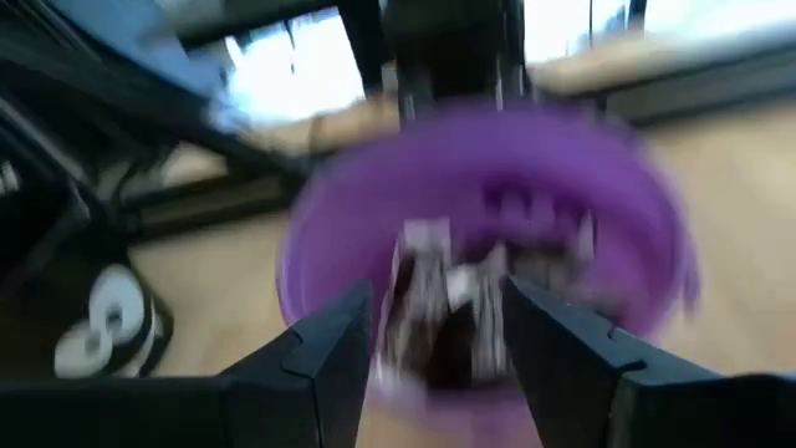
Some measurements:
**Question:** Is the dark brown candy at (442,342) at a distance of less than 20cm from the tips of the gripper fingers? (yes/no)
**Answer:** Yes.

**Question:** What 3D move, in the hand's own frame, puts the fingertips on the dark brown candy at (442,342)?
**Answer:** Right by 0.4cm, then down by 5.2cm, then forward by 4.9cm.

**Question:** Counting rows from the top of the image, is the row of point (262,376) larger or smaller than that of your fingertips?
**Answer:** Larger.

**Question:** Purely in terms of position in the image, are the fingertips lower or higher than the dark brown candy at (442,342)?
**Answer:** Higher.

